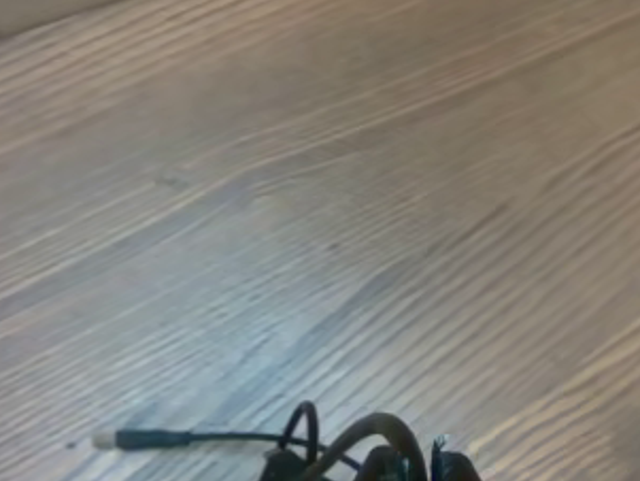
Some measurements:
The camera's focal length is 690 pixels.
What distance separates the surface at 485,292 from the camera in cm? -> 44.7 centimeters
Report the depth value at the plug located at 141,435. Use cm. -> 39.5 centimeters
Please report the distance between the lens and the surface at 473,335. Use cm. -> 43.6 centimeters
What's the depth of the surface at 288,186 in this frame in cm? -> 46.0 centimeters
